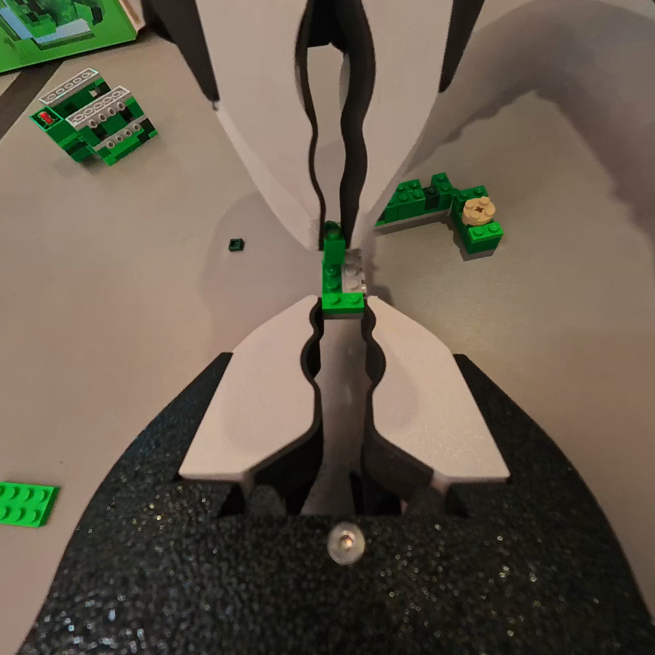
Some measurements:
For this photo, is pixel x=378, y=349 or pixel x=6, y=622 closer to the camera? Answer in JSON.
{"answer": "pixel x=378, y=349"}
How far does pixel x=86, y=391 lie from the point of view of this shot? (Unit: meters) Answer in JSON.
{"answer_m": 0.178}
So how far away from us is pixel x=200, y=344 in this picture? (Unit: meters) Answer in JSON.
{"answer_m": 0.179}
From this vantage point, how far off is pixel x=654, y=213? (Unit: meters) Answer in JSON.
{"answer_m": 0.164}
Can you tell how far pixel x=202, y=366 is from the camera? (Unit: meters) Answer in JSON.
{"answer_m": 0.173}
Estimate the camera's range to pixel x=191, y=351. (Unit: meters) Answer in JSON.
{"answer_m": 0.178}
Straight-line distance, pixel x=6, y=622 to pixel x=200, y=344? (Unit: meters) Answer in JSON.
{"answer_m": 0.134}
